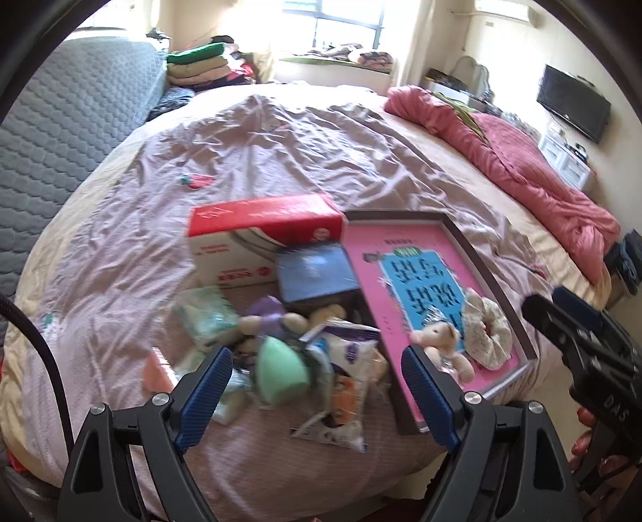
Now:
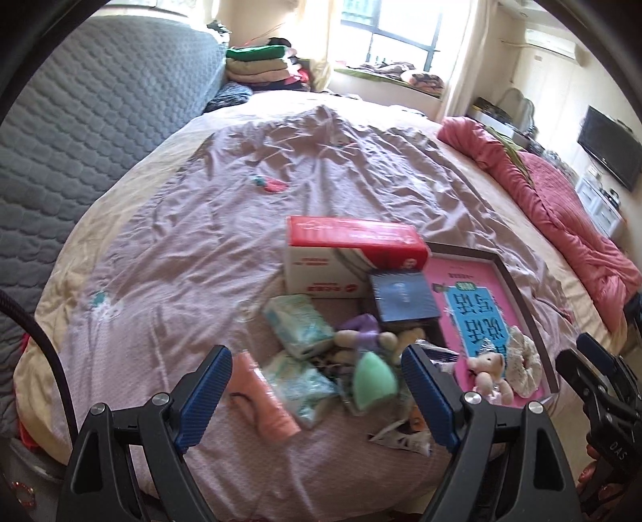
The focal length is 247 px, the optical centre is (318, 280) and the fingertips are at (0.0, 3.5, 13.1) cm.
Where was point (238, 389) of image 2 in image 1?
[151, 387]
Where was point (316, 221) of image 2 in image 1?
[219, 208]
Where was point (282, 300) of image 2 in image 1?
[190, 293]
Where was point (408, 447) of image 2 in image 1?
[337, 442]
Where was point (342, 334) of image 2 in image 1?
[244, 321]
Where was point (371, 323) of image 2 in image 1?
[274, 305]
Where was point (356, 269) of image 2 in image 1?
[262, 249]
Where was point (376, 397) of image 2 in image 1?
[278, 387]
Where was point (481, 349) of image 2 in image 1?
[426, 320]
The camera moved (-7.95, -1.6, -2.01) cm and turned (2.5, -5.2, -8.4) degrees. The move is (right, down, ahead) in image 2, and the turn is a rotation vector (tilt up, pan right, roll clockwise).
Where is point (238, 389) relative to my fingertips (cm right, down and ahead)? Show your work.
Same point in image 1: (151, 387)
Lens distortion: too large to triangulate
Depth by eye ≈ 21.3 cm
Right of the camera ≈ -7.7 cm
Down from the camera ≈ 10.4 cm
From the fingertips = (right, down, depth) − fingertips = (-7.7, 10.4, 21.3) − (0.0, 3.5, 13.1) = (-7.7, 6.9, 8.2) cm
Would the fingertips close on that exact spot? no
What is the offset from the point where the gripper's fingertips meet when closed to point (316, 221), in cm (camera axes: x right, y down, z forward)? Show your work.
Same point in image 1: (219, 208)
Lens distortion: too large to triangulate
Depth by eye ≈ 30.2 cm
Right of the camera ≈ -0.2 cm
Down from the camera ≈ -7.4 cm
From the fingertips = (right, down, depth) − fingertips = (-0.2, -7.4, 30.2) − (0.0, 3.5, 13.1) = (-0.2, -10.9, 17.1) cm
Would the fingertips close on that exact spot? no
